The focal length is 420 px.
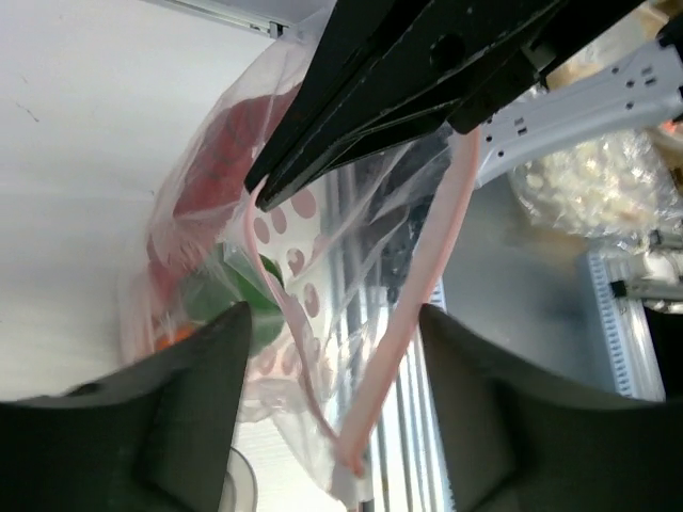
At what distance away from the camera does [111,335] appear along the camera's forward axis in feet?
1.225

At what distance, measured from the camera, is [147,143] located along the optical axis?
0.435 metres

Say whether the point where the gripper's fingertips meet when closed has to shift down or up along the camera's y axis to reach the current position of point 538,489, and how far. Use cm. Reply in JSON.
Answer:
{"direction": "down", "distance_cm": 1.8}

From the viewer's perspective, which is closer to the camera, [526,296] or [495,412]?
[495,412]

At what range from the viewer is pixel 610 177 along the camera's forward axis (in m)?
0.697

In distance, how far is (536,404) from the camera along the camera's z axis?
63 mm

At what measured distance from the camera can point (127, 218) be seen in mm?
407

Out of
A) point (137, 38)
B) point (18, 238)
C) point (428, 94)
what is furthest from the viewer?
point (137, 38)

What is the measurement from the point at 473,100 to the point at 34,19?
0.488 m

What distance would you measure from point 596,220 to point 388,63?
0.689 m

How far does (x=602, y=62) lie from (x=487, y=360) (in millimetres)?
894

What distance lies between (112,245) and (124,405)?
0.384 meters

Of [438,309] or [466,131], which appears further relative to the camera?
[466,131]

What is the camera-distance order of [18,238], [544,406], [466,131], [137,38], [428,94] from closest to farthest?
[544,406], [428,94], [466,131], [18,238], [137,38]

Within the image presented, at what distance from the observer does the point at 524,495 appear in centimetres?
7.1

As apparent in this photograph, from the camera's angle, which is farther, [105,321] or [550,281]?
[550,281]

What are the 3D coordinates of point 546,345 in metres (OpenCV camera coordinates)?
(0.305, 0.127, 0.618)

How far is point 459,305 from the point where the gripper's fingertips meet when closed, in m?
0.444

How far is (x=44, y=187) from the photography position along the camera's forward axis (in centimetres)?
38.2

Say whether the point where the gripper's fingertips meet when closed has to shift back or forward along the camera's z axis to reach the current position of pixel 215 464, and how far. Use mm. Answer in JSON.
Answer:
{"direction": "back", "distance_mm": 44}

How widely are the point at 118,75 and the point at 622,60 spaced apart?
19.26 inches

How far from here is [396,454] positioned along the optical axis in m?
0.463

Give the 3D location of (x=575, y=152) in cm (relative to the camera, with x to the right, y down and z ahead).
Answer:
(39.5, -18.3, 70.0)

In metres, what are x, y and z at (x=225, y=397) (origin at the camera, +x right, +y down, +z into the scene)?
(-0.032, 0.038, 0.113)

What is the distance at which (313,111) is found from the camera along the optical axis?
0.124 meters

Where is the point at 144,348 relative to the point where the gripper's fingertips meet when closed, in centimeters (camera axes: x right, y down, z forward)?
(-17.9, 6.1, 22.8)

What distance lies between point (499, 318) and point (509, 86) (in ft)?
1.658
